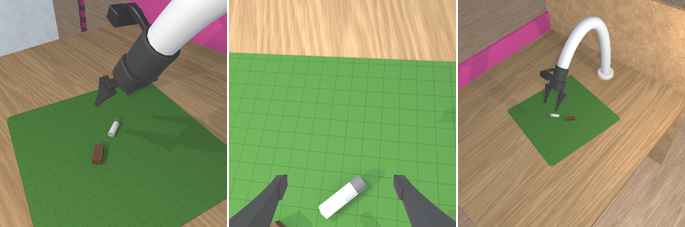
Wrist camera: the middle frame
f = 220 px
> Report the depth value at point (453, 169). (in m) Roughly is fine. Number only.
0.23
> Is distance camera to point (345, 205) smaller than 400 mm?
yes
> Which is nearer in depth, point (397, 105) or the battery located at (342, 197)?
battery located at (342, 197)
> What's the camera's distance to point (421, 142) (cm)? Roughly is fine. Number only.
24
